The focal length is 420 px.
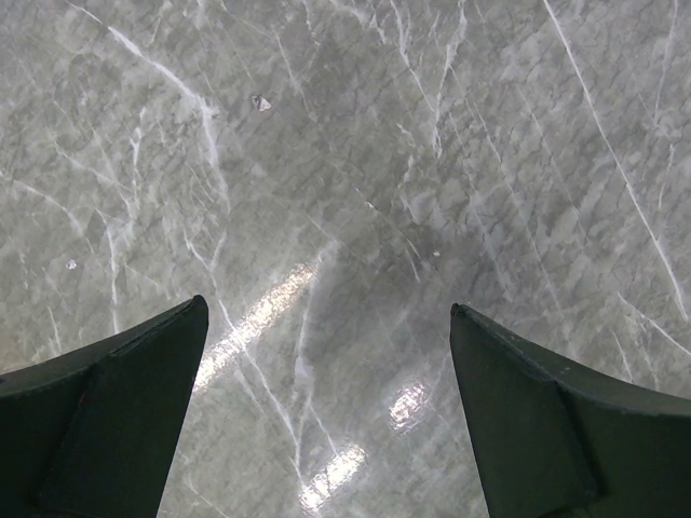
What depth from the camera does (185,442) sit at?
0.290 m

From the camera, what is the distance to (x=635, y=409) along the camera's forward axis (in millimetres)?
61

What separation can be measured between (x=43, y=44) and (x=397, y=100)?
0.260 m

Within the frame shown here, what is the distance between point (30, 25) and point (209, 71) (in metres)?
0.138

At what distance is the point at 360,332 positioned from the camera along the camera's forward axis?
0.289 metres

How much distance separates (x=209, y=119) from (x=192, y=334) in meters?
0.210

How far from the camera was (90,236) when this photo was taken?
297 millimetres

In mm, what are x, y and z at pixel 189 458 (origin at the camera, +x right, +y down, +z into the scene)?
(-107, 136, 290)

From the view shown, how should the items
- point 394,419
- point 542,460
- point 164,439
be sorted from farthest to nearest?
point 394,419, point 164,439, point 542,460

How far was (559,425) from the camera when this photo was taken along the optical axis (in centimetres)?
7.3

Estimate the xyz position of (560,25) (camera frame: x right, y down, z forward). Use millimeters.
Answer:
(152, -166, 293)

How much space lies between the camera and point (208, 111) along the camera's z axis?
0.298 metres

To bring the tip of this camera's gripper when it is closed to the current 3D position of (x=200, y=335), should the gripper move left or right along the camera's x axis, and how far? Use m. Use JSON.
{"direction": "left", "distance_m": 0.042}

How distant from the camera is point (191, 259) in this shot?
0.967ft

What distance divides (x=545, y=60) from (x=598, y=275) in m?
0.154

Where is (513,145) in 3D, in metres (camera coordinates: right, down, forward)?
(0.117, -0.081, 0.291)

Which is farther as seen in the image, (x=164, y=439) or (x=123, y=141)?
(x=123, y=141)

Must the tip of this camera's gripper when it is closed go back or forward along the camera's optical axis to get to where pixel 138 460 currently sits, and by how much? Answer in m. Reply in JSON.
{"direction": "back", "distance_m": 0.048}

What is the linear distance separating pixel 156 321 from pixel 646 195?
0.316 m

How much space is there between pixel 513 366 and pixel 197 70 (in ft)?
0.976

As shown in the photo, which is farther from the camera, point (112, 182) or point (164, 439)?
point (112, 182)

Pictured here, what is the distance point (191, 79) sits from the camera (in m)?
0.299

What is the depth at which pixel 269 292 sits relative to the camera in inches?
11.51

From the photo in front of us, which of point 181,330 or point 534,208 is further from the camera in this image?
point 534,208

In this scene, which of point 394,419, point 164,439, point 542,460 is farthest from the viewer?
point 394,419

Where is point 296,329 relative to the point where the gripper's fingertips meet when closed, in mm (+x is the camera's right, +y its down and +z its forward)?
(-27, 29, 141)

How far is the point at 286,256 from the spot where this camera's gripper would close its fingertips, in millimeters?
149
